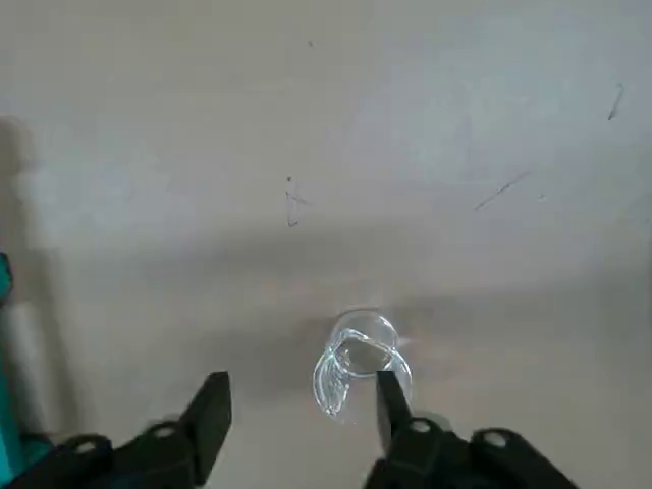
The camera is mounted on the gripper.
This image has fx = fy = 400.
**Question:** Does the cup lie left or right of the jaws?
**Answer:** Hmm, right.

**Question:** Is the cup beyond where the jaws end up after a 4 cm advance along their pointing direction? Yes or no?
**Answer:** yes

